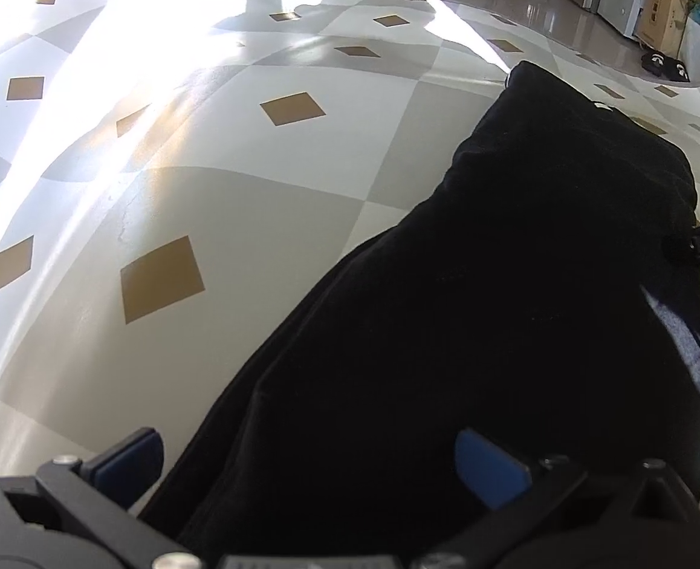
[request] Pixel <260, 467> closer than 20 centimetres to the lens? Return a boolean.
[reply] True
[request] Pixel <227, 151> closer than 40 centimetres to the lens? Return a boolean.
[reply] True
[request] Pixel <12, 378> closer than 34 centimetres to the lens? Return a boolean.
[reply] True
[request] Pixel <360, 268> closer than 30 centimetres to the lens? Return a boolean.
[reply] True
[request] Pixel <299, 351> closer than 10 centimetres to the lens? Return a boolean.
[reply] False
[request] Pixel <609, 531> closer than 9.9 centimetres to the lens? Return a boolean.
[reply] True
[request] At what distance from the camera does pixel <381, 167> appear in cm?
[reply] Approximately 29.3 centimetres
